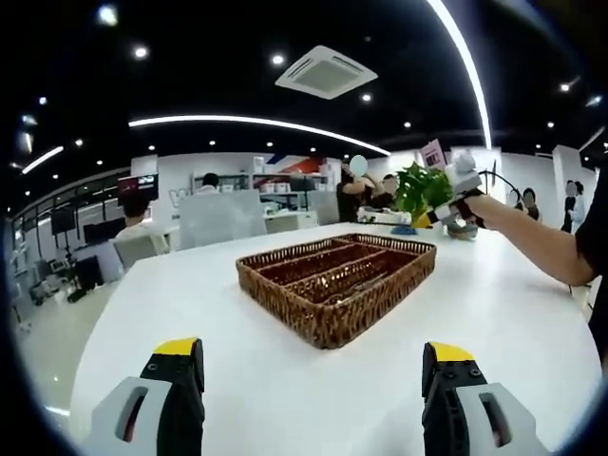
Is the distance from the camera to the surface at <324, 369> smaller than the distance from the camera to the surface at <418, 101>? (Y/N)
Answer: Y
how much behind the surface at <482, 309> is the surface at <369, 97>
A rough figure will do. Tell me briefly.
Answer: by 2.5 m
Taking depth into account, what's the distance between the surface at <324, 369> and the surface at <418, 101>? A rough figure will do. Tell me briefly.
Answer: Approximately 4.0 m.
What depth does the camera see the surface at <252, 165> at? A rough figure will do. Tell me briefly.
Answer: It's about 5.3 m away.
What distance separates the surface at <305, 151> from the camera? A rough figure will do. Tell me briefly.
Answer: Looks like 5.6 m.
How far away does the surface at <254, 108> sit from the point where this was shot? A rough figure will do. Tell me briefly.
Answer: Maybe 2.9 m.
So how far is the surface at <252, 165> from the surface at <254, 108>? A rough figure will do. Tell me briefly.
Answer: ~2.6 m
